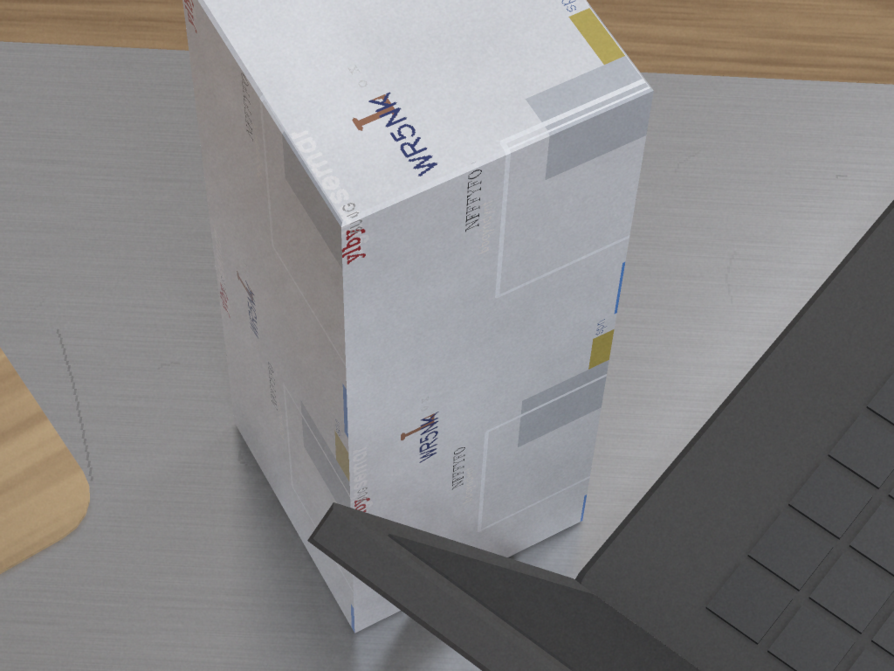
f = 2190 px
[request] what depth is the box near x=418, y=254 at
[reply] 17 inches from the camera.
[request] What depth does the camera see point x=518, y=221 at?
[reply] Close to 17 inches.
[request] Of point x=720, y=149 and point x=771, y=635, which has the smaller depth?
[reply] Point x=771, y=635, it seems.
[request] How far is point x=720, y=149 away from the box near x=418, y=254?
[reply] Close to 9 inches.
[request] Is point x=237, y=425 in excess of 16 inches from the lens? Yes or no?
[reply] yes
[request] Work out which of point x=443, y=128 and point x=887, y=456 is closer to the camera.
[reply] Point x=443, y=128 is nearer the lens.
[request] What distance is point x=813, y=536 from the camera at?
[reply] 22 inches, roughly.
[request] How far off is point x=237, y=425 from point x=771, y=635?
[reply] Best guess: 6 inches.
